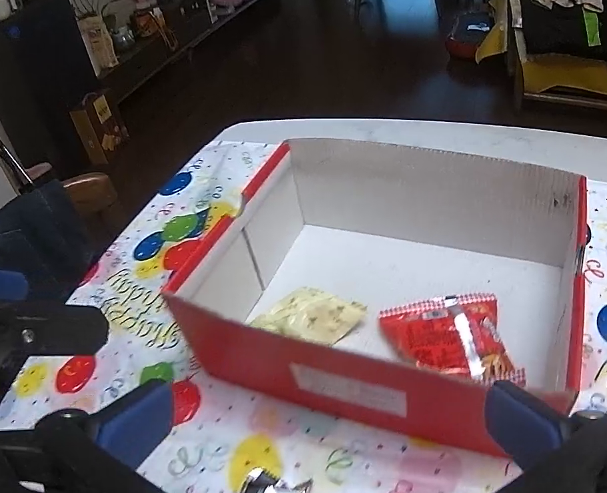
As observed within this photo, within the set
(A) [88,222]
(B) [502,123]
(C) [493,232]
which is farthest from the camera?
(B) [502,123]

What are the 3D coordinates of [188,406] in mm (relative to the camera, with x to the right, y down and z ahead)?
(-98, 133, 396)

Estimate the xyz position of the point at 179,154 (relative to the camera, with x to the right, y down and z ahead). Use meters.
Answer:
(-0.580, -0.429, 2.249)

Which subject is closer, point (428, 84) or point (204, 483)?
point (204, 483)

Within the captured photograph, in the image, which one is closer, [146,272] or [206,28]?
[146,272]

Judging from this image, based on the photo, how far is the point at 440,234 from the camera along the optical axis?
0.469 meters

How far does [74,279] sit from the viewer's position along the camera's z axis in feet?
2.285

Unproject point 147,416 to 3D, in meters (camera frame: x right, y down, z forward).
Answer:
(-0.038, 0.040, 0.111)

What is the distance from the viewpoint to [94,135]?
7.432ft

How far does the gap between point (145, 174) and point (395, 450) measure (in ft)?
6.730

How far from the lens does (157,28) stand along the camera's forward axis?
281.2 centimetres

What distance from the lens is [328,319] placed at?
40.4cm

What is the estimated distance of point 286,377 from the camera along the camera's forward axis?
0.344 meters

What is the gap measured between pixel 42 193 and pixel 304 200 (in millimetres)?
419

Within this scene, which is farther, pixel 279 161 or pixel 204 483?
pixel 279 161

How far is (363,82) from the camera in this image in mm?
2485

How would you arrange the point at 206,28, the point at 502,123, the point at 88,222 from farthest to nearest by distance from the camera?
the point at 206,28 → the point at 502,123 → the point at 88,222

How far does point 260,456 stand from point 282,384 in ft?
0.197

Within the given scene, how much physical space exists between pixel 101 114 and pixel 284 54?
1.242m

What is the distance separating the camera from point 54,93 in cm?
210.7

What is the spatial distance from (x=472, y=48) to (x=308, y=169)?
7.598 feet

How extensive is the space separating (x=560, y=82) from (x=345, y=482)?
196.6 centimetres

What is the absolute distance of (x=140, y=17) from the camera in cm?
278.2
